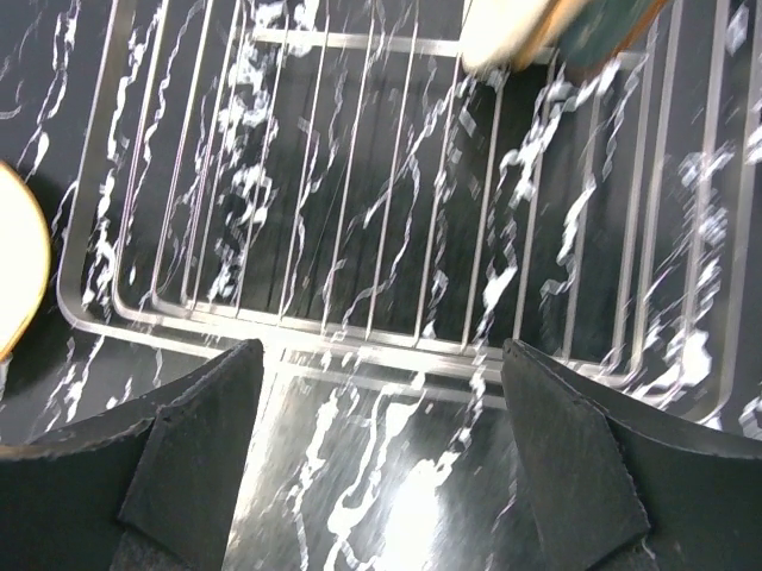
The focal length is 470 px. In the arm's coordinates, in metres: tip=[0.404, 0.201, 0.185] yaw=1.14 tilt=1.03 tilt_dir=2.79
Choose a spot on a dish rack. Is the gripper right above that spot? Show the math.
Dish rack: at (270, 234)
Where the gripper would land: (416, 358)
Gap right in the picture: about -0.102 m
Gap up in the picture: about 0.088 m
Picture right, in the arm's axes = (cos(yaw), sin(yaw)) = (cos(1.14), sin(1.14)) = (0.418, 0.909)
Picture up, in the arm's axes = (-sin(yaw), cos(yaw)) = (-0.909, 0.418)
Move = gap right * picture right + gap up * picture up = -0.102 * (0.418, 0.909) + 0.088 * (-0.909, 0.418) = (-0.123, -0.056) m
New position = tip + move = (0.404, 0.201) + (-0.123, -0.056) = (0.281, 0.145) m
Distance to move = sqrt((-0.123)^2 + (-0.056)^2) = 0.135 m
Lined up (within 0.02 m)? 0.135 >= 0.02, so no
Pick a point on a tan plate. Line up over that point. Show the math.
Tan plate: at (25, 238)
Where the gripper would land: (416, 358)
Gap right in the picture: about -0.290 m
Gap up in the picture: about 0.092 m
Picture right, in the arm's axes = (cos(yaw), sin(yaw)) = (cos(1.14), sin(1.14)) = (0.418, 0.909)
Picture up, in the arm's axes = (-sin(yaw), cos(yaw)) = (-0.909, 0.418)
Move = gap right * picture right + gap up * picture up = -0.290 * (0.418, 0.909) + 0.092 * (-0.909, 0.418) = (-0.205, -0.225) m
New position = tip + move = (0.404, 0.201) + (-0.205, -0.225) = (0.199, -0.024) m
Distance to move = sqrt((-0.205)^2 + (-0.225)^2) = 0.304 m
Lined up before moving (within 0.02 m)? 0.304 >= 0.02, so no
